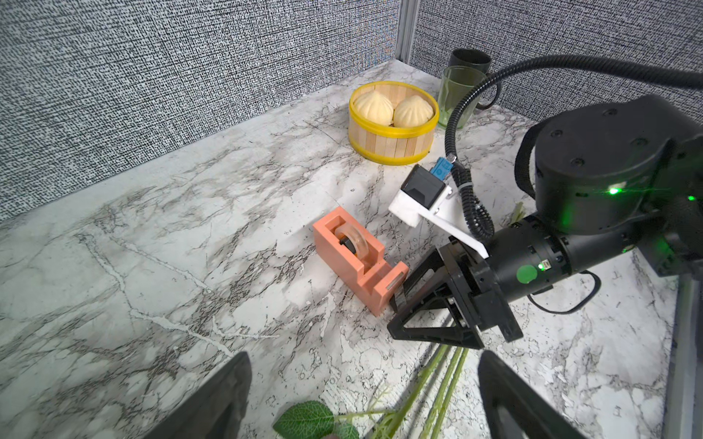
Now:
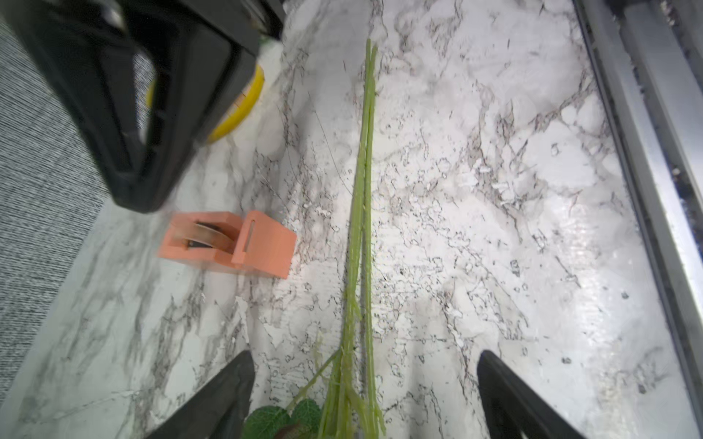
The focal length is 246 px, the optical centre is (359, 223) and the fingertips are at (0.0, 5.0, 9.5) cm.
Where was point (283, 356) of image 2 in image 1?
[345, 374]
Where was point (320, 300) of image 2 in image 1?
[395, 359]
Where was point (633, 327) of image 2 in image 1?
out of view
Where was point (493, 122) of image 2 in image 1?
[583, 350]
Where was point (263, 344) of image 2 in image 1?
[333, 350]
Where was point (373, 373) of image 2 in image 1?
out of view
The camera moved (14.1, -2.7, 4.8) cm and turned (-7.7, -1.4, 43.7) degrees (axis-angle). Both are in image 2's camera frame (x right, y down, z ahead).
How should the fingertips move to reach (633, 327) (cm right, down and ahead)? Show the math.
Same point in image 1: out of view, so can't triangulate
Depth by eye ≈ 13.9 cm
Right of the camera ≈ 15.5 cm
Down from the camera ≈ 5.5 cm
Offset = (right, down, depth) - fingertips = (15.5, 5.5, 13.9) - (0.0, 5.0, 9.5) = (15.5, 0.5, 4.4) cm
Between the fingers? no
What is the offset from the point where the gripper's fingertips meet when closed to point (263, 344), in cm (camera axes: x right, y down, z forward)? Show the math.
Same point in image 1: (333, 350)
Lens distortion: small
Without the rotation = (333, 350) rotated by (7.7, 1.4, -43.7) degrees = (418, 296)
Shift in x = 418 - 263 = 155 px
Pixels from centre = 418 - 359 = 59 px
Depth = (focal length * move right - pixels from centre * move ahead) / shift = (246 * 14.1 - 59 * 4.8) / 155 = (3468.6 - 283.2) / 155 = 3185.4 / 155 = 20.6 cm
Right of the camera ≈ -8.1 cm
Down from the camera ≈ 9.5 cm
Offset = (right, down, depth) - fingertips = (-8.1, 9.5, 20.6) - (0.0, 5.0, 9.5) = (-8.1, 4.5, 11.1) cm
Between the fingers? no
